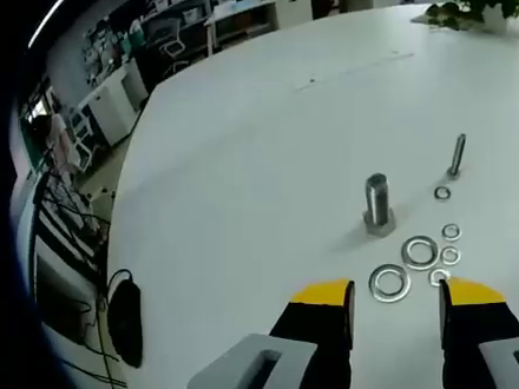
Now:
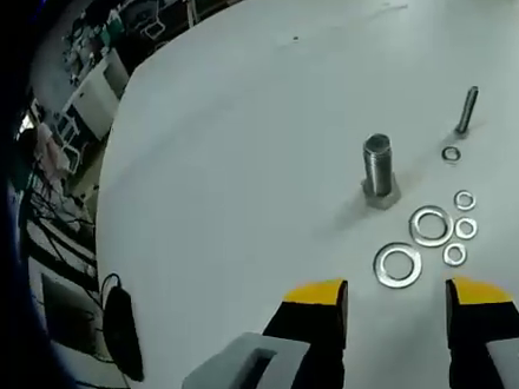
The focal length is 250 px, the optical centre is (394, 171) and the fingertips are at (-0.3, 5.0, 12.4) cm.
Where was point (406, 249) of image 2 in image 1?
[397, 270]
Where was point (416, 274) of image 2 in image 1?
[405, 291]
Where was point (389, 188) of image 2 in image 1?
[386, 219]
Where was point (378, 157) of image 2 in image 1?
[377, 193]
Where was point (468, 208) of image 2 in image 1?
[454, 239]
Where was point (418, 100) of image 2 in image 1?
[416, 144]
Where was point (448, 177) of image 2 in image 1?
[439, 212]
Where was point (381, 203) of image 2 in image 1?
[379, 231]
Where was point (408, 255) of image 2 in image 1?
[400, 275]
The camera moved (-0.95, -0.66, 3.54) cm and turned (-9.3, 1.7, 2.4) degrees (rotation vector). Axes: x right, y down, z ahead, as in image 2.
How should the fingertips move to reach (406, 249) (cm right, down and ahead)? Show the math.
Same point in image 1: (397, 270)
Lens distortion: too large to triangulate
Estimated depth ≈ 18.7 cm
Right of the camera ≈ 1.0 cm
Down from the camera ≈ 6.0 cm
Offset = (right, down, depth) - fingertips = (1.0, 6.0, 18.7) - (-0.3, 5.0, 12.4) = (1.3, 1.0, 6.3) cm
Between the fingers? no
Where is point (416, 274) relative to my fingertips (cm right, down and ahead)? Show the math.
Same point in image 1: (405, 291)
Lens distortion: too large to triangulate
Estimated depth ≈ 17.6 cm
Right of the camera ≈ 1.7 cm
Down from the camera ≈ 7.7 cm
Offset = (right, down, depth) - fingertips = (1.7, 7.7, 17.6) - (-0.3, 5.0, 12.4) = (2.0, 2.7, 5.2) cm
Between the fingers? no
